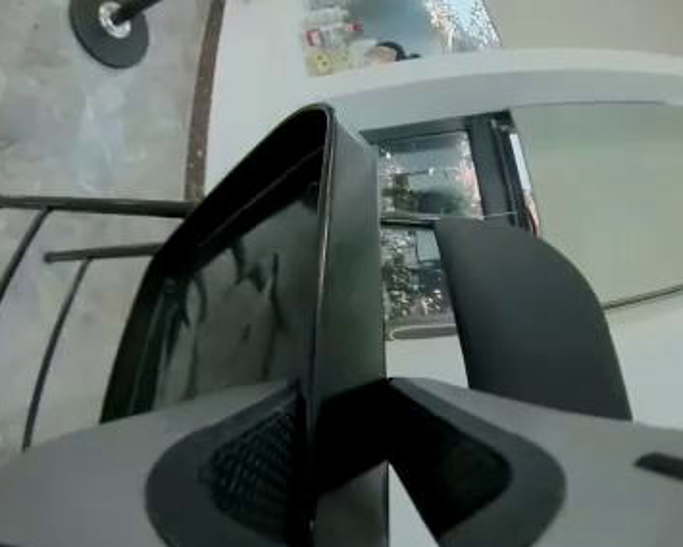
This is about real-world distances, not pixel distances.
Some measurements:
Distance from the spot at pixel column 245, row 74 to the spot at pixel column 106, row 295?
859 mm
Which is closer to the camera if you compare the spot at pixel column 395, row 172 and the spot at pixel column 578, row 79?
The spot at pixel column 578, row 79
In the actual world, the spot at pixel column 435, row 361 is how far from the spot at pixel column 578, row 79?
1005 mm
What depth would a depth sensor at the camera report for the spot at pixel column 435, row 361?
725 mm
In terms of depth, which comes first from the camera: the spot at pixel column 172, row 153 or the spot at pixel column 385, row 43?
The spot at pixel column 172, row 153
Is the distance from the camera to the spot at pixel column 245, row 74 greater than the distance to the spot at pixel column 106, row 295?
Yes
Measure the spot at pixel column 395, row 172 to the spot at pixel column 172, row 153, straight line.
847 mm
